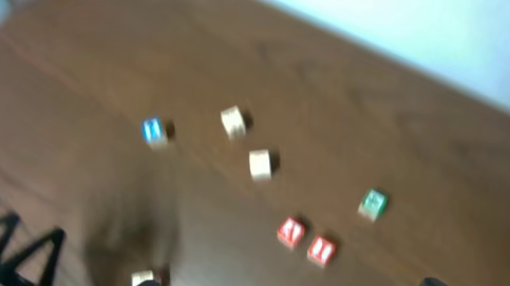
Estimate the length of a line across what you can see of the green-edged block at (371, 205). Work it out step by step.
True size ≈ 4.1 cm
Edge pixels: (366, 217), (379, 192)
Size in pixels = √((379 − 366)² + (217 − 192)²) = 28 px
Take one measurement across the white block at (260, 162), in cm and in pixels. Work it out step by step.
True size ≈ 4.5 cm
Edge pixels: (260, 150), (260, 178)
Size in pixels = 178 − 150 = 28 px
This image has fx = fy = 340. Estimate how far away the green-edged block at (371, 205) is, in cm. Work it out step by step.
Distance from the camera = focal length × true size / size in pixels = 340 × 4.1 / 28 = 49.8 cm
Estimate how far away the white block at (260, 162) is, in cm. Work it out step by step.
Distance from the camera = focal length × true size / size in pixels = 340 × 4.5 / 28 = 54.6 cm
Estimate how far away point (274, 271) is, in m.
0.511
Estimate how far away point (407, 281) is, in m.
0.495
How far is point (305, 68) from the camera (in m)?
0.622
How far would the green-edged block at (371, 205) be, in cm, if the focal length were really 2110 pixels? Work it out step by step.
Distance from the camera = focal length × true size / size in pixels = 2110 × 4.1 / 28 = 309.0 cm
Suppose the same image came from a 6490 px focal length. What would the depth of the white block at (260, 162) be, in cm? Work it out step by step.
Distance from the camera = focal length × true size / size in pixels = 6490 × 4.5 / 28 = 1043.0 cm
